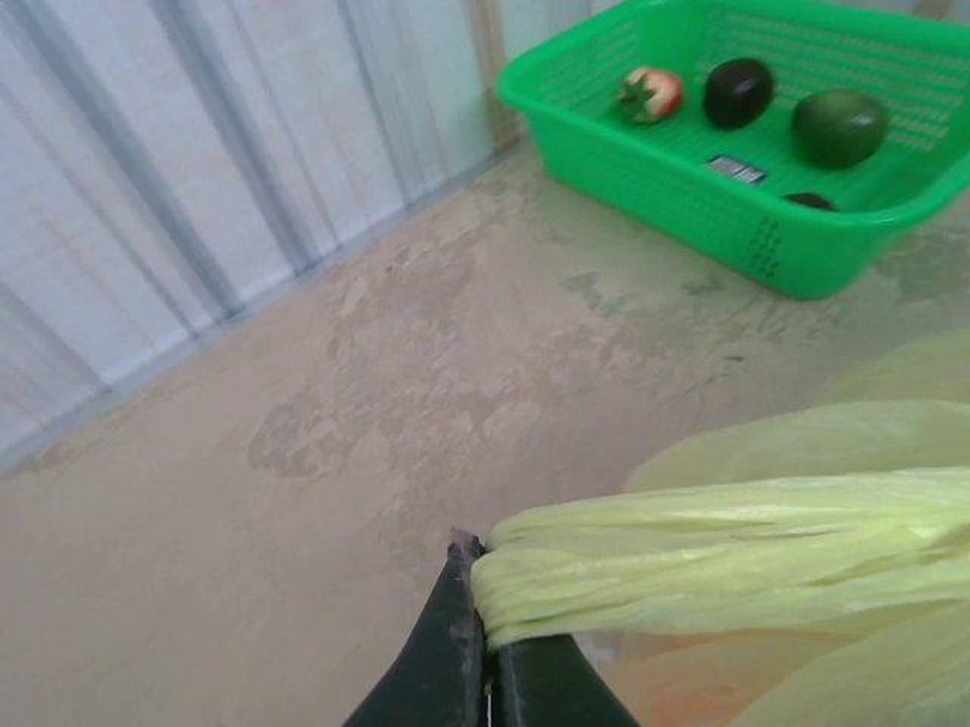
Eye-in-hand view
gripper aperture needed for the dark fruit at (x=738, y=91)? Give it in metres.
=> Somewhere near 0.059m.
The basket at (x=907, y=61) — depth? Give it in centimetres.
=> 46.8cm or so.
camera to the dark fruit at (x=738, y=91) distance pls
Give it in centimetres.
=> Roughly 53.7cm from the viewpoint.
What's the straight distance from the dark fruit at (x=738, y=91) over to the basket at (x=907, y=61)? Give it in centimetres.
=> Somewhere around 12.5cm.
